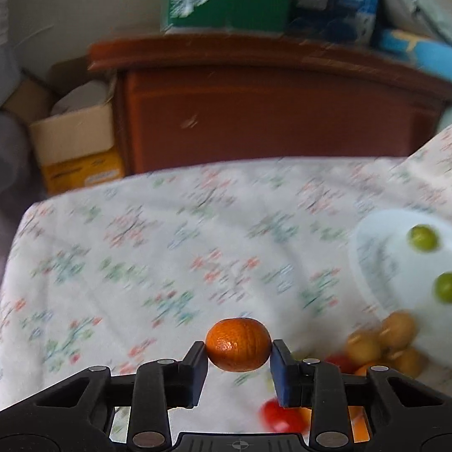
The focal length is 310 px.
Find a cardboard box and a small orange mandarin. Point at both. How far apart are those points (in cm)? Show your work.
Cardboard box: pixel (77, 146), depth ≈ 38.6 cm
Small orange mandarin: pixel (239, 344), depth ≈ 14.2 cm
Difference across the image ≈ 32.3 cm
Depth difference = 38.6 - 14.2 = 24.4 cm
Straight-line distance = √(difference across the image² + depth difference²) = √(32.3² + 24.4²) = 40.5 cm
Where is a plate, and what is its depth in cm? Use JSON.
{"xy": [387, 251], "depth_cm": 29.4}
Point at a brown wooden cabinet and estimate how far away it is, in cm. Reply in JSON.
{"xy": [274, 104], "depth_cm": 31.3}
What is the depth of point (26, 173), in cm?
38.3
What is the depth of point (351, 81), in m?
0.305
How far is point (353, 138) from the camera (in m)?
0.377
